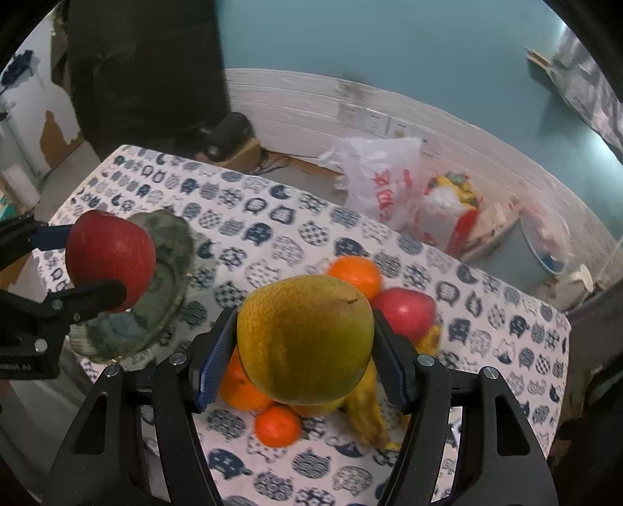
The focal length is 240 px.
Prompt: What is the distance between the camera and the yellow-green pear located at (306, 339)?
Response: ~86 mm

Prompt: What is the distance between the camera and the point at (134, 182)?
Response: ~428 mm

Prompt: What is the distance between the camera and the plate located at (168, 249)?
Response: ~334 mm

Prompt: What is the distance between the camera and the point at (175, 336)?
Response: ~240 mm

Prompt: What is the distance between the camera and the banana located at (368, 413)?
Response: ~193 mm

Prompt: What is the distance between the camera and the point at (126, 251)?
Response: ~117 mm

